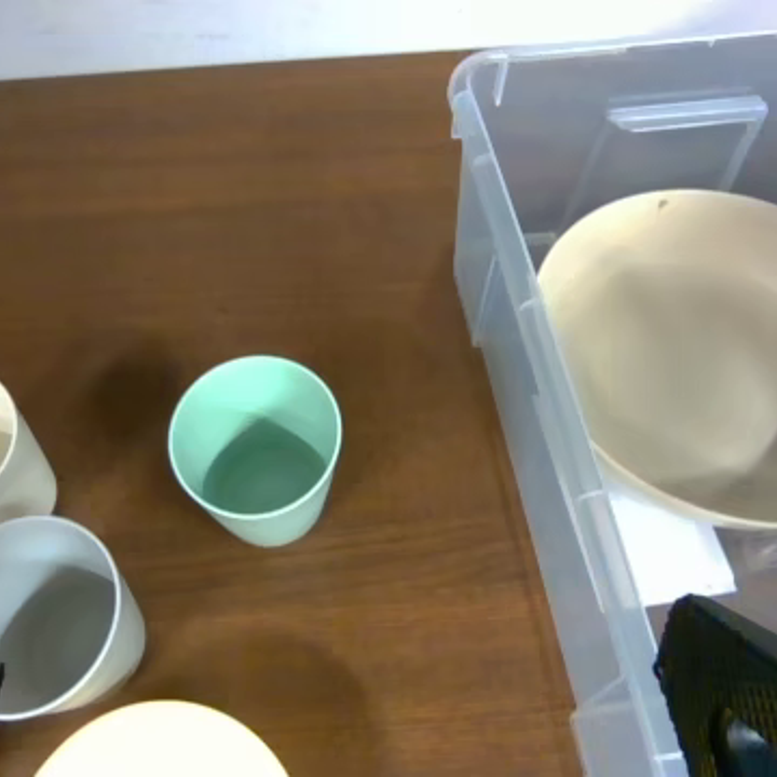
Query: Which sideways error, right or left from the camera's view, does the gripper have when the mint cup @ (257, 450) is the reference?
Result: right
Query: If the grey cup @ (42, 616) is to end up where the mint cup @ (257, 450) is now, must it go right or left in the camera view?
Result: right
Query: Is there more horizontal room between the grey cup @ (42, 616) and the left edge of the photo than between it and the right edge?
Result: no
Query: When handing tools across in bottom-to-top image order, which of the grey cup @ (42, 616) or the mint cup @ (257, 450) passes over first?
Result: the grey cup
